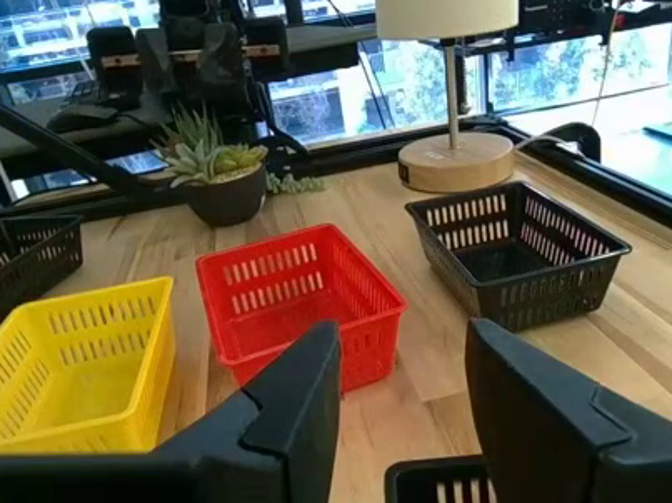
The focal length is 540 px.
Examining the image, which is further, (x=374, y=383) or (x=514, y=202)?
(x=514, y=202)

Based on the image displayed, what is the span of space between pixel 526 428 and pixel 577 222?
37.4cm

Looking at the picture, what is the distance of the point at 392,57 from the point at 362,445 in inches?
112.46

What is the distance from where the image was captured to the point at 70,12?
10.040 ft

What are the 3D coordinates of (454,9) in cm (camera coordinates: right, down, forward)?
(12.2, -25.0, 55.2)

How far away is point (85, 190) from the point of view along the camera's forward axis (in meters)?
0.778

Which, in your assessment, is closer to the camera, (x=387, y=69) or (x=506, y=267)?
(x=506, y=267)

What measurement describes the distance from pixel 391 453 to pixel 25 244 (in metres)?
0.506

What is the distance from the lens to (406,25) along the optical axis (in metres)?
0.575

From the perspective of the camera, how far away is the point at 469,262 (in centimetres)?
47.4

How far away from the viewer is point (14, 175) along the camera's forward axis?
0.926m

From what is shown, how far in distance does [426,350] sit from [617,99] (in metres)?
3.674

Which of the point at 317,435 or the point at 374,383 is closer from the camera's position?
the point at 317,435

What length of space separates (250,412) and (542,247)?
436 mm

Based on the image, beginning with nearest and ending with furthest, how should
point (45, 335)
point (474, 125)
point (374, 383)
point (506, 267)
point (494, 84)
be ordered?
point (374, 383) → point (45, 335) → point (506, 267) → point (474, 125) → point (494, 84)

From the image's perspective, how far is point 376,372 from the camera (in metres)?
0.346

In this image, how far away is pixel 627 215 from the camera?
1.681 ft

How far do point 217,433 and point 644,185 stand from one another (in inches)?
23.14

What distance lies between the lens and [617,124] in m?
3.456

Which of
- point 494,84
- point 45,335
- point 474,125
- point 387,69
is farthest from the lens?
point 494,84

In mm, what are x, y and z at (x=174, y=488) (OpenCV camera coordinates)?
(-10, 15, 35)

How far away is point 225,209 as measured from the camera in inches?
24.10

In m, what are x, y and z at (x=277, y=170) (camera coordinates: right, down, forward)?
(-0.077, -0.108, 0.727)
